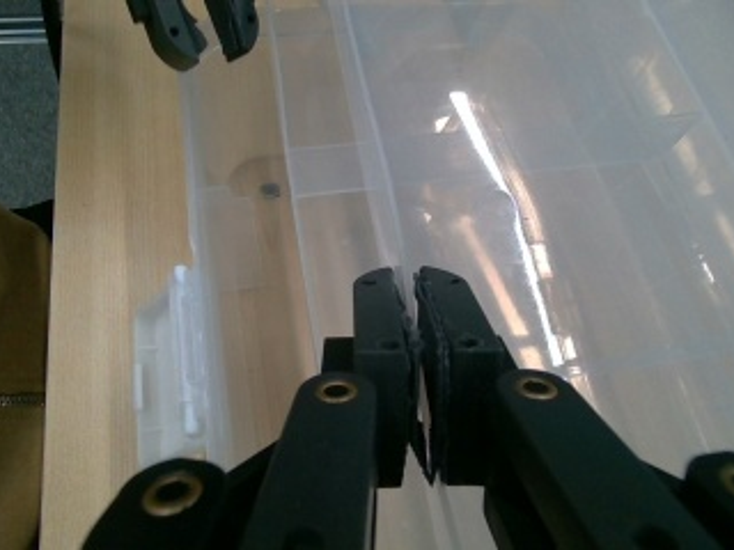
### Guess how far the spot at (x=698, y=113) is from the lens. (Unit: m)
Depth: 0.25 m.

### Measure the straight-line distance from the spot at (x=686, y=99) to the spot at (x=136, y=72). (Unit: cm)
The distance is about 34 cm.

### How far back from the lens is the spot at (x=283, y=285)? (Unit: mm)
I'd say 294 mm.

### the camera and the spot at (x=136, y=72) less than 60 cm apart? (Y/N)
Y

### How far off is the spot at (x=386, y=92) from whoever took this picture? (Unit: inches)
Around 9 in.

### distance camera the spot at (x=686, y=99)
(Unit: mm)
Roughly 251 mm from the viewpoint.

